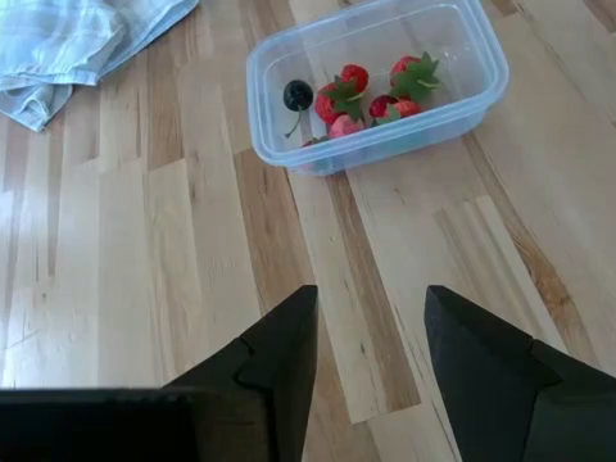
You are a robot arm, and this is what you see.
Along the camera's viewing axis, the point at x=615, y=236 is 23.5 cm out.
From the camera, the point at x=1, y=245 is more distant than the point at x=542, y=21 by 9.8 cm.
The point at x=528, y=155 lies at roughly 27.2 cm from the camera.
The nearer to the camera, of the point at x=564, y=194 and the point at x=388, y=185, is the point at x=564, y=194.
